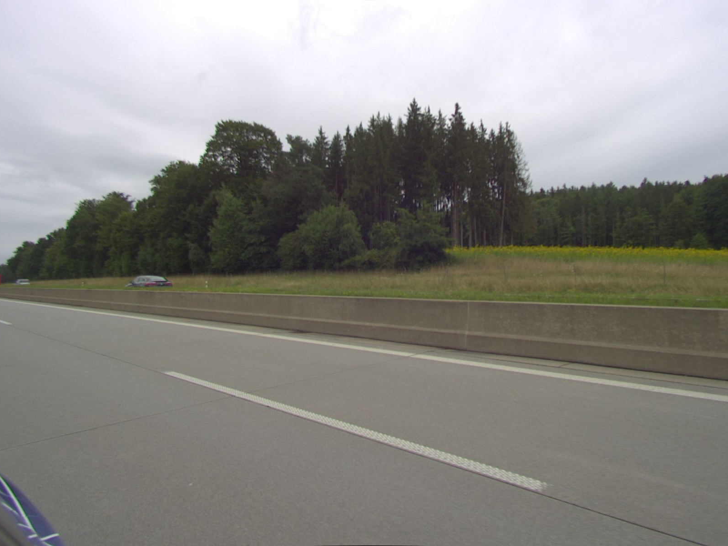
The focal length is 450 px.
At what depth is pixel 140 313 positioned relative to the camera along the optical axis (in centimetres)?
2057

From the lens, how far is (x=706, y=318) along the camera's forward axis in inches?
255

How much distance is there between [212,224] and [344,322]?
224ft

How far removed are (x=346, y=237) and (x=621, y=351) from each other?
2019 inches

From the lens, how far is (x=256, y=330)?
1297cm

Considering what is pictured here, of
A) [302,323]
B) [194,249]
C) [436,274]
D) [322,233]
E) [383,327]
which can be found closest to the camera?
[383,327]

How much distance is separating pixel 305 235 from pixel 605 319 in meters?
56.1

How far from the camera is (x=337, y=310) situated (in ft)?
38.8

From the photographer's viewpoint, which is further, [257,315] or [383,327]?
[257,315]

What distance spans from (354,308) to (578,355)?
213 inches

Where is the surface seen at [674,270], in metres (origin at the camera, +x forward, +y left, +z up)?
(34.75, -24.13, 0.23)

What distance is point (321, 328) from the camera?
12.2 meters

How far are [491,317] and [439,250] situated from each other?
43.0 m

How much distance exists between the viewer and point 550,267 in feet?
129

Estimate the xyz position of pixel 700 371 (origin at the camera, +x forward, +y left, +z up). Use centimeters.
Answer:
(649, -487, -139)

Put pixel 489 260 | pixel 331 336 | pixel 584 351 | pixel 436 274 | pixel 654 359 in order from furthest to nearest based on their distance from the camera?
pixel 489 260, pixel 436 274, pixel 331 336, pixel 584 351, pixel 654 359

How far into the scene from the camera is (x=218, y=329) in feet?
44.3

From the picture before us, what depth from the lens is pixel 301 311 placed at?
12.9 m

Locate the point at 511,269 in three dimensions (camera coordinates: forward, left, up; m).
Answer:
(44.63, -14.55, 0.34)

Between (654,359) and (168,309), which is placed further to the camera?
(168,309)

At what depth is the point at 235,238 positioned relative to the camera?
75762mm

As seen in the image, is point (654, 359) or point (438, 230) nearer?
point (654, 359)

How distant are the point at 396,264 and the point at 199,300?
37280 millimetres
